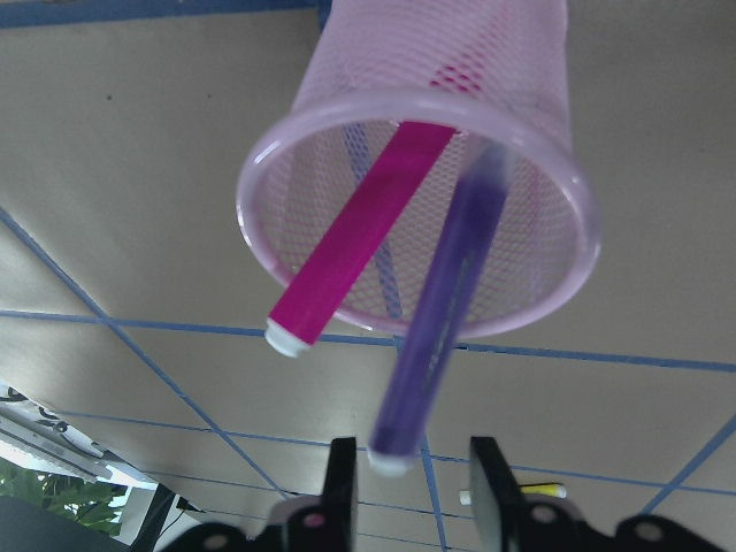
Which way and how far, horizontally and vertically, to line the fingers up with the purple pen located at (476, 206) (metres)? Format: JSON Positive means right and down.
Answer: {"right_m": 0.016, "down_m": -0.078}
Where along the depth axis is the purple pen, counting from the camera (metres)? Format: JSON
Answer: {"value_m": 0.142}
